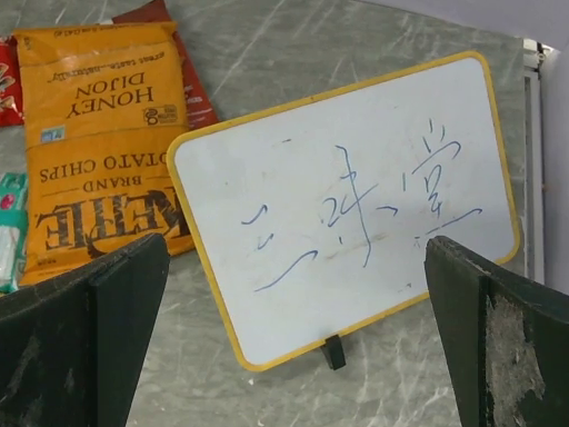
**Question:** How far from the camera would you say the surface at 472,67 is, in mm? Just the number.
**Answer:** 381

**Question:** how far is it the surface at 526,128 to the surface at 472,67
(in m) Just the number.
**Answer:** 0.225

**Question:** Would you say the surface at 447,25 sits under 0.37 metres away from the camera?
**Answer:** No.

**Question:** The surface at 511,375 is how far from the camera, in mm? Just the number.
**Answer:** 88

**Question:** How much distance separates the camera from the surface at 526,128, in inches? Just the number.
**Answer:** 21.7

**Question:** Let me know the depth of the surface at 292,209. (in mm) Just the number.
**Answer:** 368

